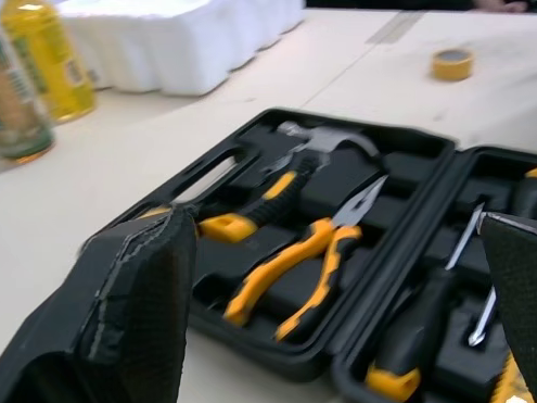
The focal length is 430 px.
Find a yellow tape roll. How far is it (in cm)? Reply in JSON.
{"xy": [452, 64], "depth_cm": 46.7}
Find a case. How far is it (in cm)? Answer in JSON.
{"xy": [435, 185], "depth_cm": 29.2}
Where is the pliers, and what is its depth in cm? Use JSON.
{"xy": [336, 234], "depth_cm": 27.1}
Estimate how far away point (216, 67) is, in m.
0.505
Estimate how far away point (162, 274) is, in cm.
7.1
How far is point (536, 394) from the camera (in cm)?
7.8
